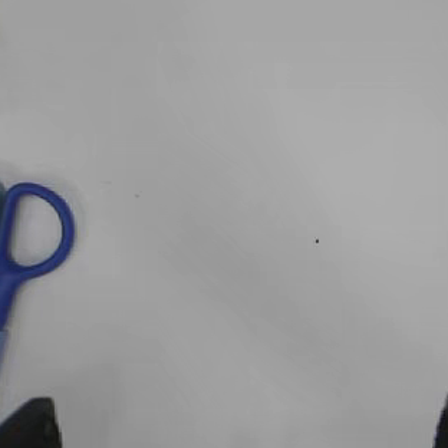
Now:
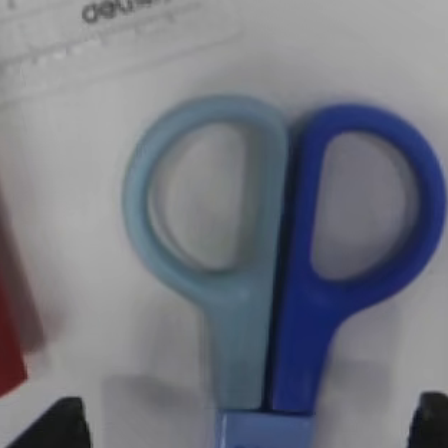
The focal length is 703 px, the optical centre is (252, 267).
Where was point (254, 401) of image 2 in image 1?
out of view
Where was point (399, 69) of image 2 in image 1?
[55, 173]
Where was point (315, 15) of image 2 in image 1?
[18, 145]
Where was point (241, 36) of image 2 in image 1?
out of view
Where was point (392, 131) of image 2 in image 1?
[47, 196]
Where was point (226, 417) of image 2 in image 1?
out of view
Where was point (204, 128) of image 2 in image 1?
out of view
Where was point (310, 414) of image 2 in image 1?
out of view
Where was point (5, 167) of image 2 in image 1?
out of view
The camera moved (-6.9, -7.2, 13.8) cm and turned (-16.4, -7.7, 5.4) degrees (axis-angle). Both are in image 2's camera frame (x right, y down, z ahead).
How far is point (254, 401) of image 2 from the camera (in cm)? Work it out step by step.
In image 1: out of view, so can't triangulate
Depth by eye ≈ 12.7 cm
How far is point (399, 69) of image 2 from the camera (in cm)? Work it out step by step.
In image 1: (55, 173)
Lens distortion: small
With the camera's turn undone = (55, 173) rotated by (16.4, 7.7, -5.4) degrees = (125, -24)
Shift in x = 125 − 399 = -274 px
Pixels from centre = 125 − 252 = -127 px
Depth = (focal length × move right − pixels from centre × move ahead) ÷ shift = (703 × (-6.9) − (-127) × 13.8) ÷ (-274) = (-4850.7 − (-1752.6)) ÷ (-274) = -3098.1 ÷ (-274) = 11.3 cm
